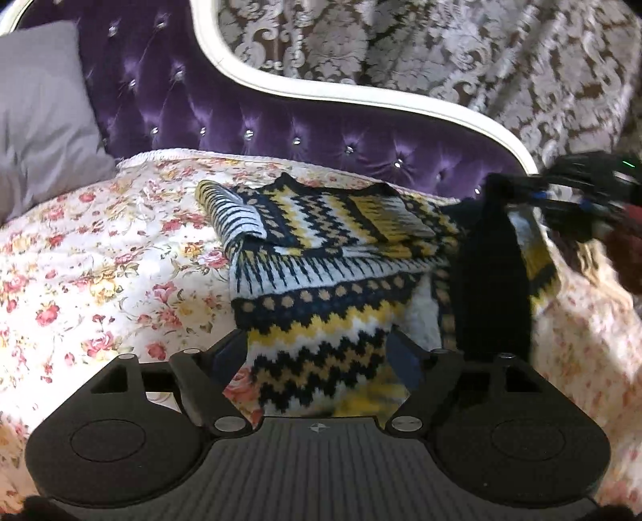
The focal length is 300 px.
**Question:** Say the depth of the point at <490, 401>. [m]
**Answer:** 0.062 m

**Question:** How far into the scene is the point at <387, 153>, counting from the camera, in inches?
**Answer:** 20.0 in

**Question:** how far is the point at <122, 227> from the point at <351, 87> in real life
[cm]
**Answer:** 45.4 cm

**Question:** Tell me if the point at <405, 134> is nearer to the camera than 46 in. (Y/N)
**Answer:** Y

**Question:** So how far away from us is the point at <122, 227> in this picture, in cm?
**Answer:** 26.9 cm

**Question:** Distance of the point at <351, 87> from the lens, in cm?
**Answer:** 48.5 cm

